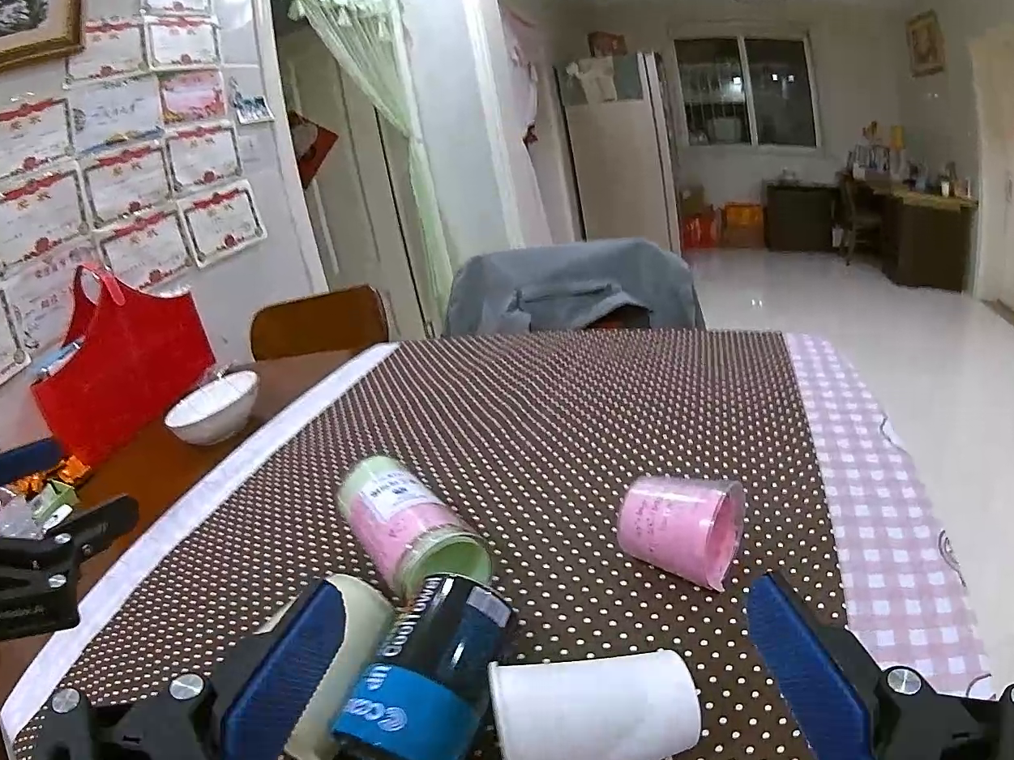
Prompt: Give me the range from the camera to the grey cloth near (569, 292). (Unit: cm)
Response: ~93.4 cm.

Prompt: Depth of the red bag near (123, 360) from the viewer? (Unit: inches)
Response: ~27.9 in.

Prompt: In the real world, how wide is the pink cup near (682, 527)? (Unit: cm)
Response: ~5.9 cm.

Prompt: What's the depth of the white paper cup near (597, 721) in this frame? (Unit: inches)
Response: ~7.2 in.

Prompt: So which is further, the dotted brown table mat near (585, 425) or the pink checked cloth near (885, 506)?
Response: The dotted brown table mat.

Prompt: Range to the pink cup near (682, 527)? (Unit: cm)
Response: ~27.9 cm.

